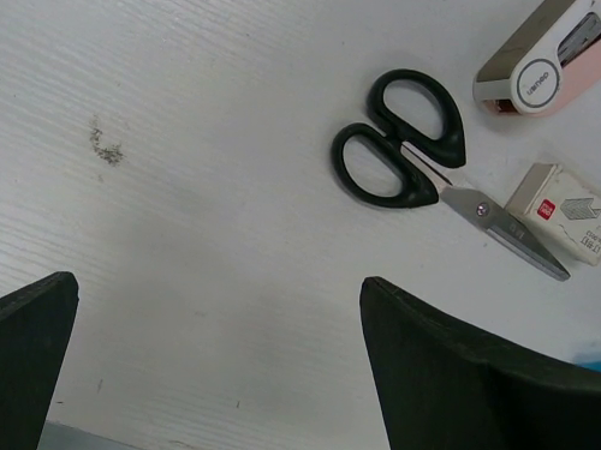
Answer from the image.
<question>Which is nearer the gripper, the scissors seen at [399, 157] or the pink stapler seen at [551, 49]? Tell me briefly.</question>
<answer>The scissors is the closer one.</answer>
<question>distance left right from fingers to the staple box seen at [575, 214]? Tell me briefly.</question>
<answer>Something like 6.9 inches to the right.</answer>
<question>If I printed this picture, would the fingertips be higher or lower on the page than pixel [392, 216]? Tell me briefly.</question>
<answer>The fingertips are lower in the picture.</answer>
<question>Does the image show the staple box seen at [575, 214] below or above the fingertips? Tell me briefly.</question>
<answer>The staple box seen at [575, 214] appears above the fingertips in the image.</answer>
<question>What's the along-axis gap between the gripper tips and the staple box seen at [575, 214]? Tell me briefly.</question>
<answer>Roughly 2.9 inches.</answer>
